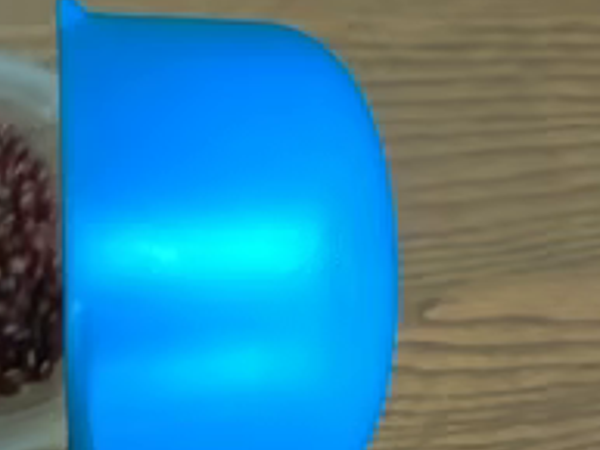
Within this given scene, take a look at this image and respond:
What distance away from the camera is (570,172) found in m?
0.506

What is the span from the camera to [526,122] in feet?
1.622

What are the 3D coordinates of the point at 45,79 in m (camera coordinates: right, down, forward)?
(-0.075, -0.043, 0.291)

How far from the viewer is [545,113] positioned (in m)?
0.501

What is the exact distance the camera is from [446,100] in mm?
468

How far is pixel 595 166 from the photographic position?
51.6 cm

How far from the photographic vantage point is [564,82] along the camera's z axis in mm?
510

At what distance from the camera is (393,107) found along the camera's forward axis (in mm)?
451

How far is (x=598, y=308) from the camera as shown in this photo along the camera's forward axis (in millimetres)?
507

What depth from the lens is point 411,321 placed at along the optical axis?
445 mm
